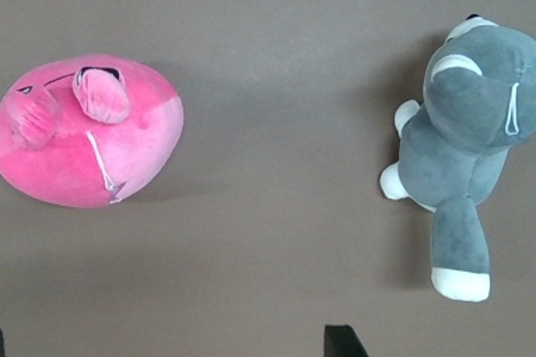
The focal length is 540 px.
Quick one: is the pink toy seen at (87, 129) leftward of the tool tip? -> Yes.
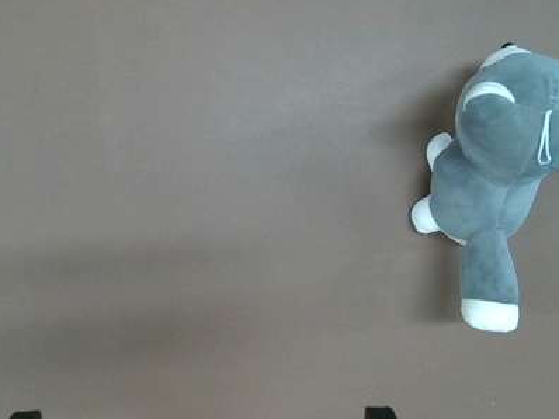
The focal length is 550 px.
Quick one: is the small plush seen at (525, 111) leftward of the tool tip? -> No.
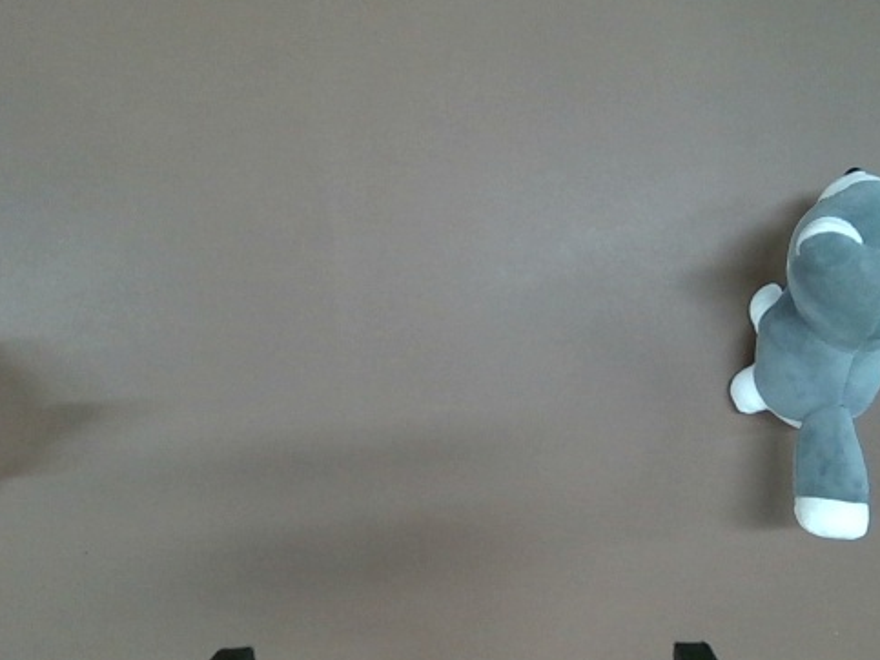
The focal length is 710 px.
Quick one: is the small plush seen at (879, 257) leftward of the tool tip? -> No.
